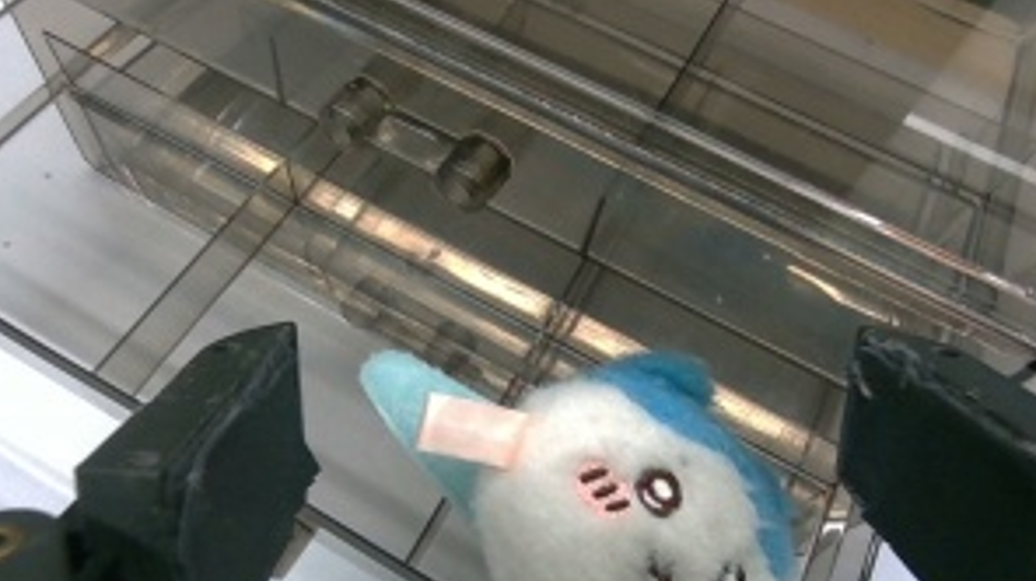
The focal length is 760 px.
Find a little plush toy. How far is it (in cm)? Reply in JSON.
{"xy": [628, 512], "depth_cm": 12.4}
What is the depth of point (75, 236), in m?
0.22
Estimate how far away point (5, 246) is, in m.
0.22
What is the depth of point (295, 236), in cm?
22.6
